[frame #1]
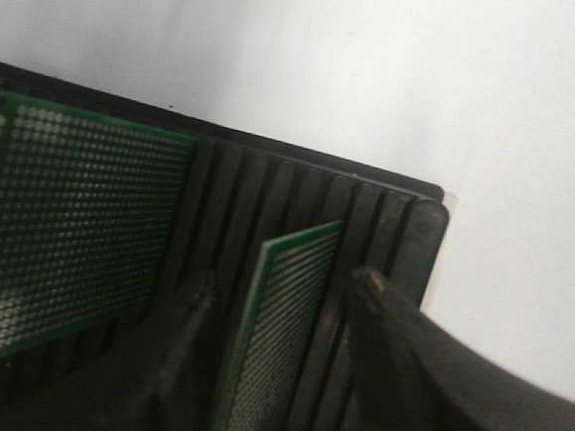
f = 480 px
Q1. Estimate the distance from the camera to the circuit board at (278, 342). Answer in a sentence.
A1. It's roughly 135 millimetres from the lens.

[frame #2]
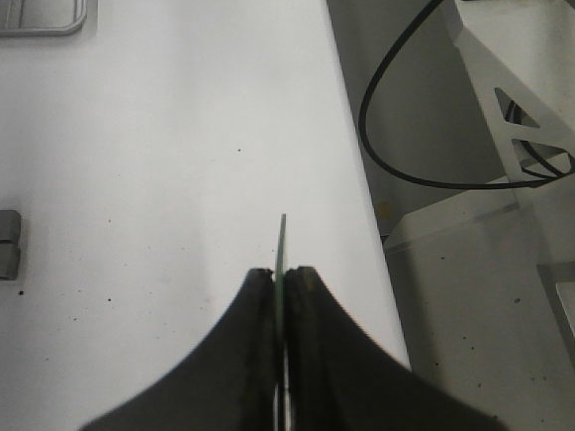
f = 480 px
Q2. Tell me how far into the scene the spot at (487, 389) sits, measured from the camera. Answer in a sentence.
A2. The spot at (487, 389) sits about 607 millimetres away.

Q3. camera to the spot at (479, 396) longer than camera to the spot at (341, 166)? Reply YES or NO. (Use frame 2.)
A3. YES

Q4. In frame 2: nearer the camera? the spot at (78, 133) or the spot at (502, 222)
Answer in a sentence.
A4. It's the spot at (78, 133).

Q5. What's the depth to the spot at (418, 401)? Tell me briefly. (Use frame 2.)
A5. Close to 66 millimetres.

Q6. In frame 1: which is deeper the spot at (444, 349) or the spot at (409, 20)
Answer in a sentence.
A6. The farther one is the spot at (409, 20).

